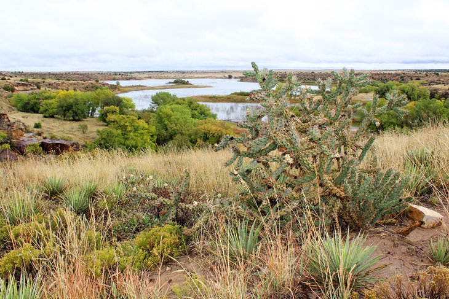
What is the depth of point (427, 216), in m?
3.363
